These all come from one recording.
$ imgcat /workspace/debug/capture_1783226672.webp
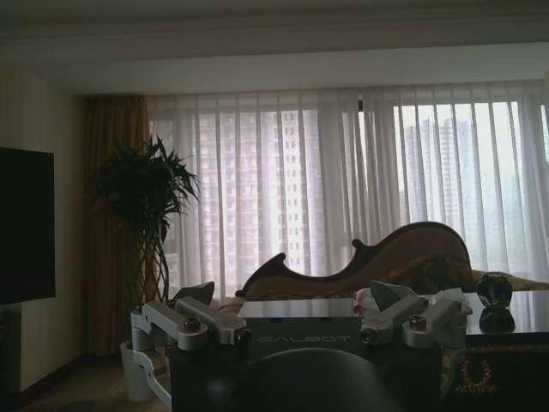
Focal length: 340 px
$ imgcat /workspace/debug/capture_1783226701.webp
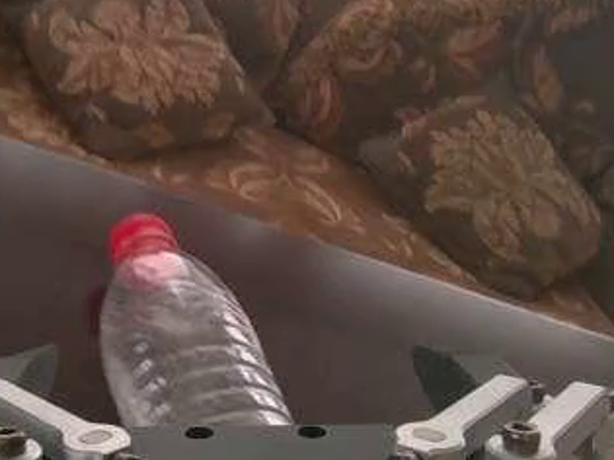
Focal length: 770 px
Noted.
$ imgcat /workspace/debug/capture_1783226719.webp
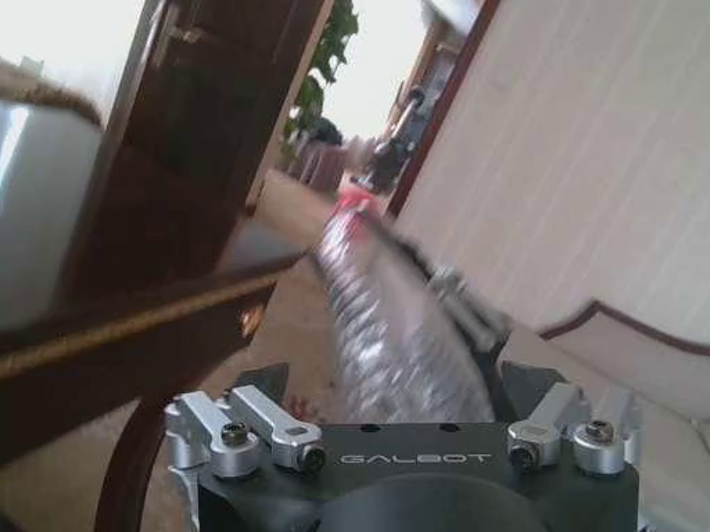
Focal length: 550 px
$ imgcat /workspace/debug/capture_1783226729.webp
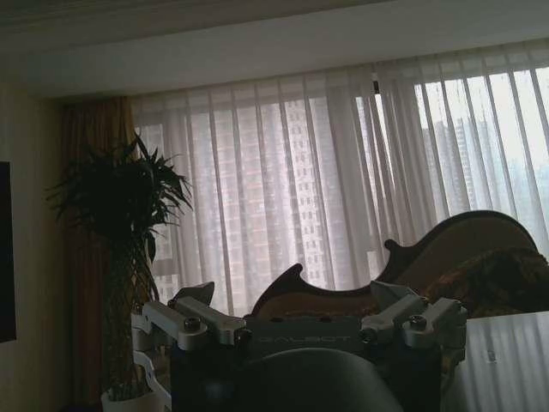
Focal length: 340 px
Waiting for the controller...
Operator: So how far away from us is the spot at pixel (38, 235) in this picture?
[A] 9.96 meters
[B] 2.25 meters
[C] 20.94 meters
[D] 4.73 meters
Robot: [B]
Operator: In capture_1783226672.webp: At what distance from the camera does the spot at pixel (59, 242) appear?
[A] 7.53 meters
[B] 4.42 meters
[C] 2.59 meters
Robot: [C]
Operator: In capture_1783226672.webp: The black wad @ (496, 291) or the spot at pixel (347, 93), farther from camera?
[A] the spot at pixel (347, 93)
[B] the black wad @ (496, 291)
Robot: [A]
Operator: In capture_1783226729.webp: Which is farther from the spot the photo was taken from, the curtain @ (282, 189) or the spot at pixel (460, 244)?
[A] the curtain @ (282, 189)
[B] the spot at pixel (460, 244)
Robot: [A]
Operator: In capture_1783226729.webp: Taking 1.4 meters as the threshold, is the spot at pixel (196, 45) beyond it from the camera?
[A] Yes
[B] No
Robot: [A]
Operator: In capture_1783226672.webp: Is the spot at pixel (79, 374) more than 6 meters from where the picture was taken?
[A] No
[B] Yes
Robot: [A]
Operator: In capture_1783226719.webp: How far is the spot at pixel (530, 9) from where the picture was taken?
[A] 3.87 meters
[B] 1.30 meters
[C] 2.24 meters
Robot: [C]
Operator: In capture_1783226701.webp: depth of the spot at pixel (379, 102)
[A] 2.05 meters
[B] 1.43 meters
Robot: [B]
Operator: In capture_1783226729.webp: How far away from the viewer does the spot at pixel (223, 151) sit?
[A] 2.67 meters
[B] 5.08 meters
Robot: [A]
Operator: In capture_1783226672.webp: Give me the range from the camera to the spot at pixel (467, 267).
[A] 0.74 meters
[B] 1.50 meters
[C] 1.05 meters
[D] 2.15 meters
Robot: [D]
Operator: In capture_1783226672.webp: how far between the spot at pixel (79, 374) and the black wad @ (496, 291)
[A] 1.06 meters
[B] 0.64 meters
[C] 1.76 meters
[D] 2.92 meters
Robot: [D]
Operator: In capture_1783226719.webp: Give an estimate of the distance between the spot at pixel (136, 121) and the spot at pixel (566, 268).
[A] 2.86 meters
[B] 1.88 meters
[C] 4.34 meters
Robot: [B]
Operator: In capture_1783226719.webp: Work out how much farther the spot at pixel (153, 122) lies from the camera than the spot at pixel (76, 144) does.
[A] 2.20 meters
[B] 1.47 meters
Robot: [B]
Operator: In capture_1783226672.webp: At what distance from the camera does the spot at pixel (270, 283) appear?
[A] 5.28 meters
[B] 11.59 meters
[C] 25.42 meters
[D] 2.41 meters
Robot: [D]
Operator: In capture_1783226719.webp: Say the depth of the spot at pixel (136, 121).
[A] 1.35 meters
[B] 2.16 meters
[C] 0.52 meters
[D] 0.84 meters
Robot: [B]
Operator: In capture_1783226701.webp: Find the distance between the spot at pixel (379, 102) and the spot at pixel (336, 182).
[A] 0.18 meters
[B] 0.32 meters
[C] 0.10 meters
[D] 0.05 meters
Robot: [A]
